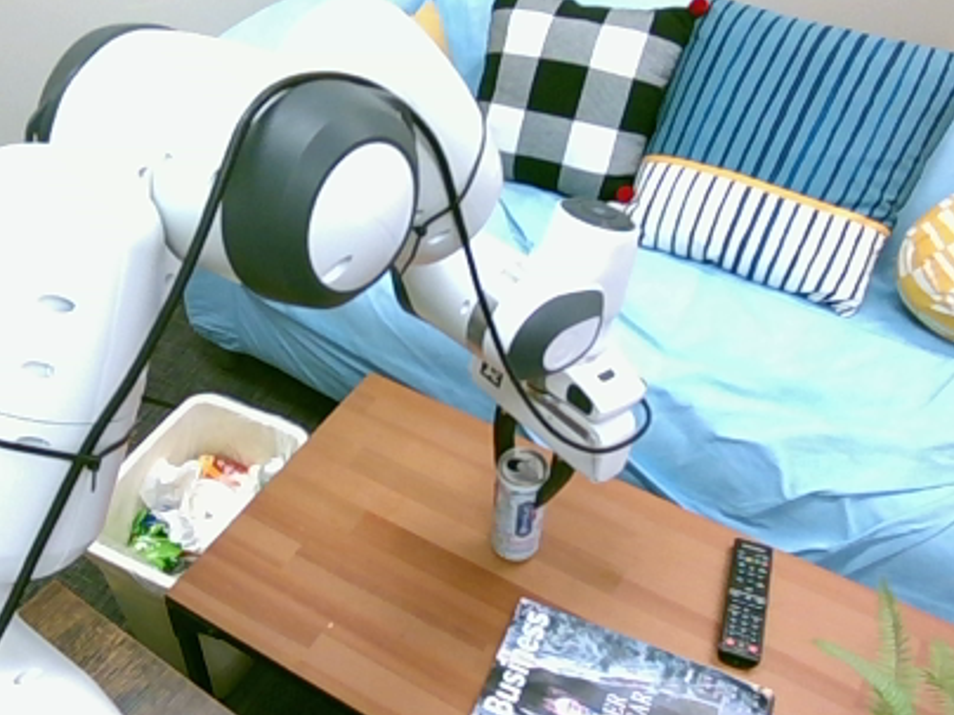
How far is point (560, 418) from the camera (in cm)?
92.5
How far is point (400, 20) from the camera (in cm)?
49.9
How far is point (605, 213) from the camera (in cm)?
80.0
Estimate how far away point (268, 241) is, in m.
0.41
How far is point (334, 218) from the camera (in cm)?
40.3
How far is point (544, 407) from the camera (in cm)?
94.0
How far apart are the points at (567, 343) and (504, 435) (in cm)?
24.7
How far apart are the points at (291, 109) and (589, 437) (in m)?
0.56
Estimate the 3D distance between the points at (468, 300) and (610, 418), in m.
0.19
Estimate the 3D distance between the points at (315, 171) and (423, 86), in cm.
13.1
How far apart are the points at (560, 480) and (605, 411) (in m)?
0.13
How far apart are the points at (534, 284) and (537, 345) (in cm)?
5.1
